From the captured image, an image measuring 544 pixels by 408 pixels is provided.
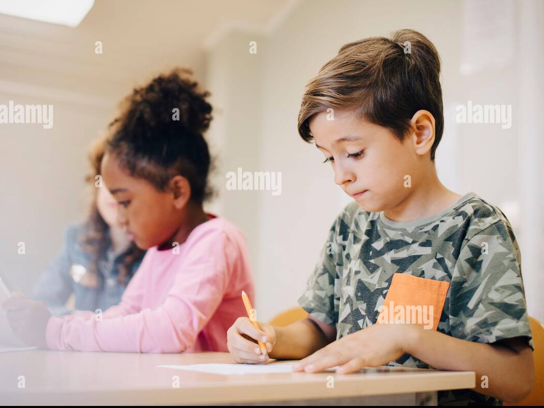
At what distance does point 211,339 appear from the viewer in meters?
1.13

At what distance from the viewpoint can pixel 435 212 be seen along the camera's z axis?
2.87ft

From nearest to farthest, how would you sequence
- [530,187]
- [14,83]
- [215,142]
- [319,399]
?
[319,399], [530,187], [14,83], [215,142]

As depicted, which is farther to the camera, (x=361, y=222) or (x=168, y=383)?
(x=361, y=222)

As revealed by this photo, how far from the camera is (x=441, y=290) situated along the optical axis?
80cm

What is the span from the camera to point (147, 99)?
140cm

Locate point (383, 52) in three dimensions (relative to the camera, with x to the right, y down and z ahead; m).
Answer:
(0.18, -0.24, 0.89)

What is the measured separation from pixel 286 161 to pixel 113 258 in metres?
0.73

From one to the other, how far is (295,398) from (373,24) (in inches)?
63.4

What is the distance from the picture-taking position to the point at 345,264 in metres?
0.97

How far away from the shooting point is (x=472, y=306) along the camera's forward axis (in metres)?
0.75

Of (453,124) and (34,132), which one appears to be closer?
(453,124)

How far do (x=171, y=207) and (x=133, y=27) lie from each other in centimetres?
146

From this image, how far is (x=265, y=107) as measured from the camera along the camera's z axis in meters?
2.50

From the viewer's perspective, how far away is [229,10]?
2480 mm

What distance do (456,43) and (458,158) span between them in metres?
0.36

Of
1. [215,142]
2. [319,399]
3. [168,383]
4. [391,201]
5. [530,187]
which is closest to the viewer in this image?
[168,383]

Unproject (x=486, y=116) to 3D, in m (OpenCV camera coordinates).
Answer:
(0.65, -0.26, 1.71)

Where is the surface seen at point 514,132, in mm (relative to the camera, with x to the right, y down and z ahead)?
(689, -201, 1606)

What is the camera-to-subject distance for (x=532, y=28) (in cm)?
157

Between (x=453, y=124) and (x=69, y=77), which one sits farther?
(x=69, y=77)

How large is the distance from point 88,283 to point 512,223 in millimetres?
1456

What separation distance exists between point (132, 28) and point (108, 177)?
4.37 ft
